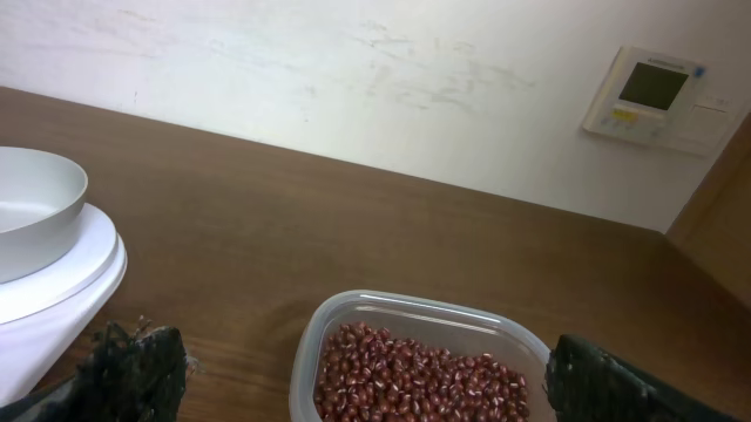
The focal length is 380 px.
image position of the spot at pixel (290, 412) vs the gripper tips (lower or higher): lower
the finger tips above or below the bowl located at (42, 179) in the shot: below
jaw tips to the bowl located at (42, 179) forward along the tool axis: 7.9 in
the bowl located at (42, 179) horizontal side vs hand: left
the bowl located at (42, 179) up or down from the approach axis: down
